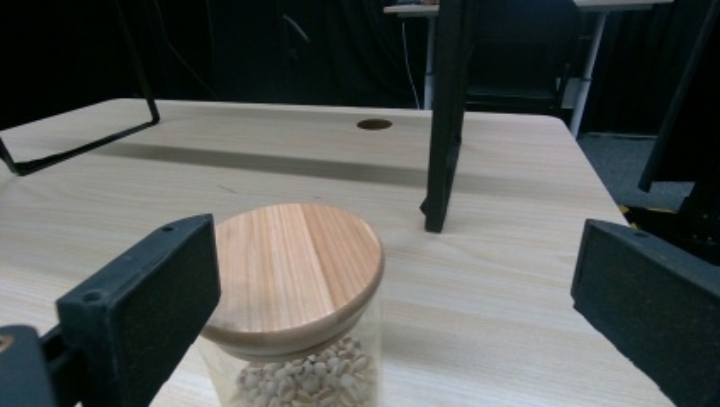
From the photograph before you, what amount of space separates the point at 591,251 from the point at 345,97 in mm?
2426

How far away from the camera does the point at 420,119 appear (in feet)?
1.73

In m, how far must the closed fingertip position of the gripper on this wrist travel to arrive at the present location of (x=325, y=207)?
0.04

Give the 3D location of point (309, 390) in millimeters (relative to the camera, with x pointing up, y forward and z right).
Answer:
(-54, 105, -14)

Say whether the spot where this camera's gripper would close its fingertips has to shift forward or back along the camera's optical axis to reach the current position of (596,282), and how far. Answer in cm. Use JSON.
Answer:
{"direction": "back", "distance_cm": 2.8}

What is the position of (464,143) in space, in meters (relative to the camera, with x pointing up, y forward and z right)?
(0.071, 0.440, 0.126)

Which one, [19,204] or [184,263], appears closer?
[184,263]

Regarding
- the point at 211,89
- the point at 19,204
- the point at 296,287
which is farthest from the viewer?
the point at 211,89

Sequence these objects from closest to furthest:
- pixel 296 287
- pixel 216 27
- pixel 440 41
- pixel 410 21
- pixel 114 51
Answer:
pixel 296 287 < pixel 440 41 < pixel 114 51 < pixel 216 27 < pixel 410 21

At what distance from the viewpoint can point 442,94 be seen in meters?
0.22

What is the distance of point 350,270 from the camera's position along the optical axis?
0.367ft

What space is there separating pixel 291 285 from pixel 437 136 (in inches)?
6.32

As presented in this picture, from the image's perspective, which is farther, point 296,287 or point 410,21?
point 410,21

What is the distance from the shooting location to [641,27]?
1.81m

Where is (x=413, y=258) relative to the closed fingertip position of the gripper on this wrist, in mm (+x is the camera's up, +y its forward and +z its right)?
(-31, 139, 28)

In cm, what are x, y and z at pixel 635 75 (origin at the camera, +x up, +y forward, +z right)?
(66.5, 190.4, 144.0)

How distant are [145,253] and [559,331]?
201mm

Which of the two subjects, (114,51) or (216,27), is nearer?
(114,51)

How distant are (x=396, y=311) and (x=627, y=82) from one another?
2.32 metres

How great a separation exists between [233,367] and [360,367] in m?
0.04

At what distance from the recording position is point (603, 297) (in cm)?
8.3

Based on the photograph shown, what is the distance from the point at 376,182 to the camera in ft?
1.16

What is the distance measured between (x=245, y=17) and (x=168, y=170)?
151.1 centimetres

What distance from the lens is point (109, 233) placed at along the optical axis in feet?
0.96

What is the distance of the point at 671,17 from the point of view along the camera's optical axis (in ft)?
5.78

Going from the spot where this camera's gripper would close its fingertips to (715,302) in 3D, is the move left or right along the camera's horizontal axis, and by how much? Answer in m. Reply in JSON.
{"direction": "right", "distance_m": 0.049}

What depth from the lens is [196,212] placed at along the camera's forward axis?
31.7 centimetres
